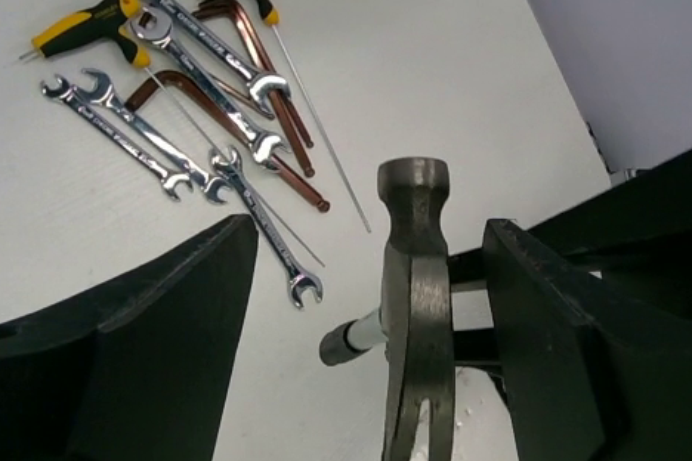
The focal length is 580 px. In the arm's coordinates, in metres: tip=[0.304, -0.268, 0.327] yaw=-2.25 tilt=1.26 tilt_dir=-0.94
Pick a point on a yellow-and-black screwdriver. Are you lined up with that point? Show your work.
Yellow-and-black screwdriver: at (93, 24)
Going straight down, the gripper lands at: (370, 228)
Error right in the picture ≈ -0.029 m
Error up in the picture ≈ 0.176 m
Picture right, in the arm's axes = (cos(yaw), sin(yaw)) = (cos(-2.25), sin(-2.25)) = (-0.628, -0.778)
Picture up, in the arm's axes = (-sin(yaw), cos(yaw)) = (0.778, -0.628)
Move = error right × picture right + error up × picture up = -0.029 × (-0.628, -0.778) + 0.176 × (0.778, -0.628) = (0.155, -0.088) m
Goal = tip + move = (0.304, -0.268) + (0.155, -0.088) = (0.459, -0.356) m
Distance to move = √(0.155² + (-0.088)²) = 0.178 m
Lined up (within 0.02 m)? 0.178 ≥ 0.02, so no
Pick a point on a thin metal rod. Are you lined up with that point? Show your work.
Thin metal rod: at (294, 71)
Going straight down, the gripper lands at: (370, 228)
Error right in the picture ≈ 0.133 m (as if seen from straight overhead; perspective puts the point's pixel left of the landing spot)
Error up in the picture ≈ 0.192 m
Picture right, in the arm's axes = (cos(yaw), sin(yaw)) = (cos(-2.25), sin(-2.25)) = (-0.628, -0.778)
Picture up, in the arm's axes = (-sin(yaw), cos(yaw)) = (0.778, -0.628)
Move = error right × picture right + error up × picture up = 0.133 × (-0.628, -0.778) + 0.192 × (0.778, -0.628) = (0.066, -0.224) m
Goal = tip + move = (0.304, -0.268) + (0.066, -0.224) = (0.370, -0.492) m
Distance to move = √(0.066² + (-0.224)²) = 0.234 m
Lined up (within 0.02 m)? 0.234 ≥ 0.02, so no
